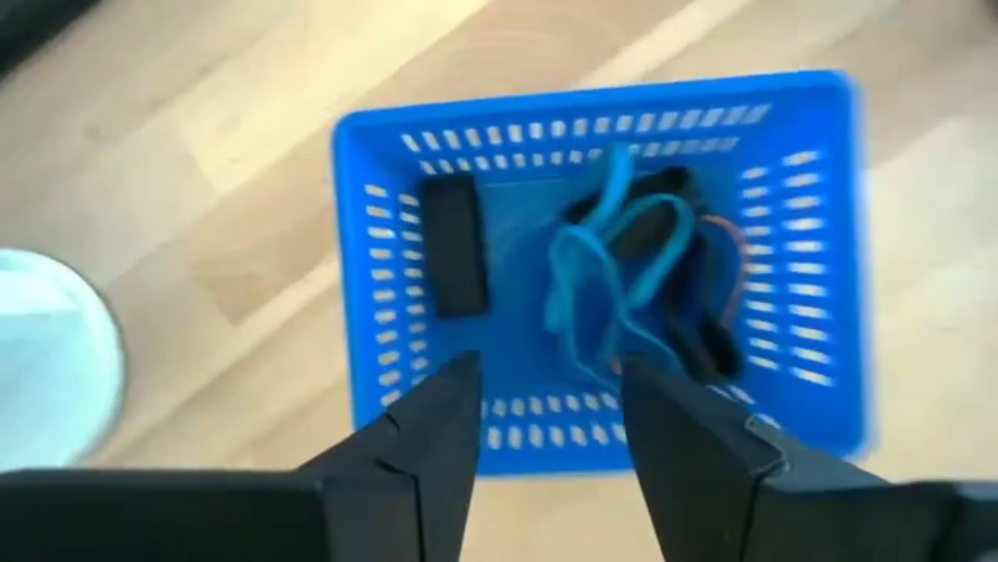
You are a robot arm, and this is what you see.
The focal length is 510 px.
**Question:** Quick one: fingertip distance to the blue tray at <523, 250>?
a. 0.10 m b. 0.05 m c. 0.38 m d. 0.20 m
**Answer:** a. 0.10 m

